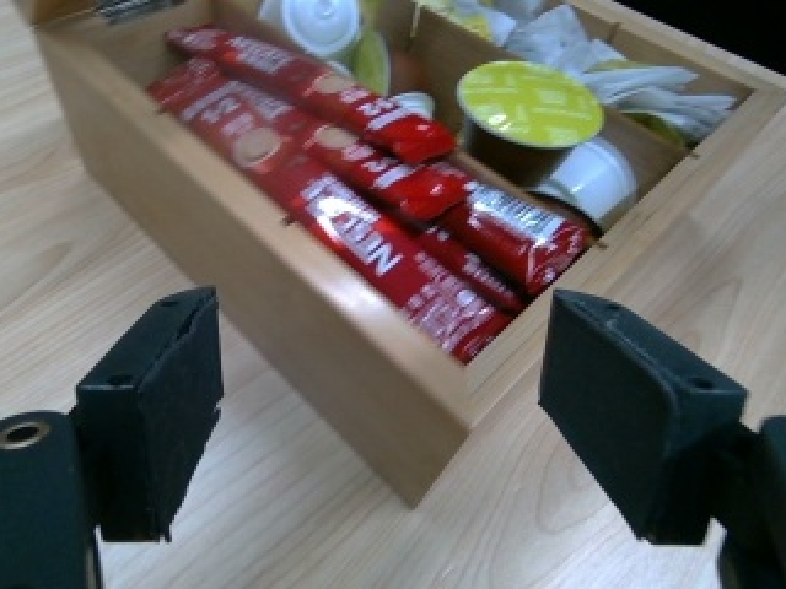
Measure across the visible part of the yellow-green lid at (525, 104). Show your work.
Physical size ≈ 5.3 cm
Edges: (460, 104), (598, 104)
Apparent size = 598 − 460 = 138 px
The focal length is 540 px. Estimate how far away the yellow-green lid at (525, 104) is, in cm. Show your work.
Distance = focal length × physical size / apparent size = 540 × 5.3 / 138 = 20.7 cm
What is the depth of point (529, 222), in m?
0.168
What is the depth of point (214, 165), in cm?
17.3
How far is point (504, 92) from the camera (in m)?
0.197
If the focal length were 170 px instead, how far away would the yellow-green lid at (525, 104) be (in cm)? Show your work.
Distance = focal length × physical size / apparent size = 170 × 5.3 / 138 = 6.5 cm
